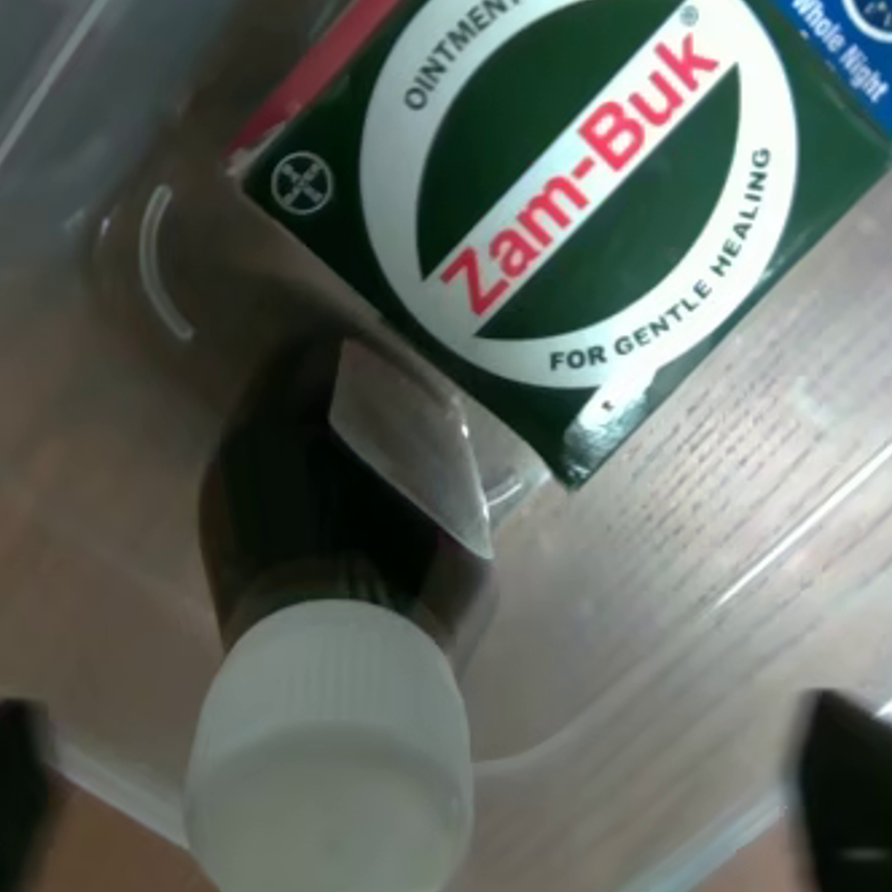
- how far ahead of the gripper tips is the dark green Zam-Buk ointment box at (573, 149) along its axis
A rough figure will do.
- 0.04 metres from the fingertips.
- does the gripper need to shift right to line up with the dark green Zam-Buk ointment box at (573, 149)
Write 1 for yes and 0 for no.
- 1
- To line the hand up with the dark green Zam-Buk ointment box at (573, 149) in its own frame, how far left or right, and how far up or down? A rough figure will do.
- Move the gripper 0.02 metres to the right and 0.06 metres up.
